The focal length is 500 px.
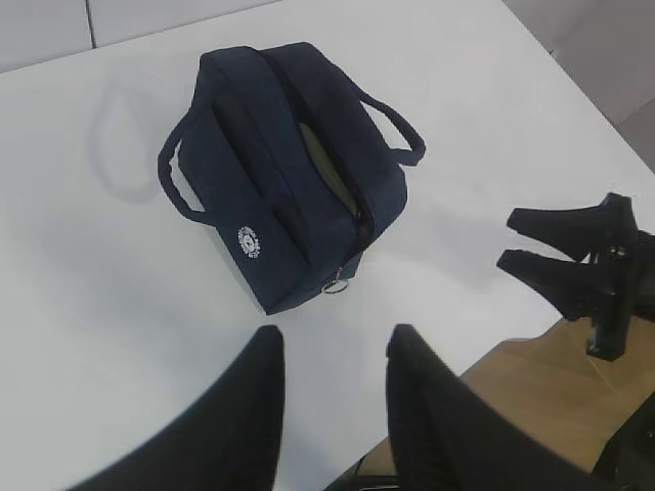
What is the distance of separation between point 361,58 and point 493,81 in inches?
9.27

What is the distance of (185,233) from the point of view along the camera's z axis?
22.52 inches

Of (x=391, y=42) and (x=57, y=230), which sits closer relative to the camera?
(x=57, y=230)

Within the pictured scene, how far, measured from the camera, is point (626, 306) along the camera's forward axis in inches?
15.50

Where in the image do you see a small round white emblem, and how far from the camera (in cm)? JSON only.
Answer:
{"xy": [250, 241], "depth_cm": 50.4}

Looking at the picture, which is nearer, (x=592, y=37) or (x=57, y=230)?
(x=57, y=230)

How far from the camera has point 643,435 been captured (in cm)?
60.0

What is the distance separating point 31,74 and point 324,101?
0.369 m

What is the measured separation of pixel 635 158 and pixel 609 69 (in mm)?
668

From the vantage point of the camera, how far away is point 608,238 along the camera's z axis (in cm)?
41.8

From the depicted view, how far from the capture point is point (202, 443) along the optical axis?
7.1cm

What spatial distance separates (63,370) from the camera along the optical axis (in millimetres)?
479

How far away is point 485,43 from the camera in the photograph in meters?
0.880

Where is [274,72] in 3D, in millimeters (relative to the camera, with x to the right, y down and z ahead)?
(-50, -149, 479)

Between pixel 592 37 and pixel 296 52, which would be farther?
pixel 592 37

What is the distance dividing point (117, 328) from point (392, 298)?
310 mm

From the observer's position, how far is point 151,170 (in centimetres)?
59.3

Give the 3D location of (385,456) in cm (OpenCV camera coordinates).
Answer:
(6.1, 24.0, 53.4)
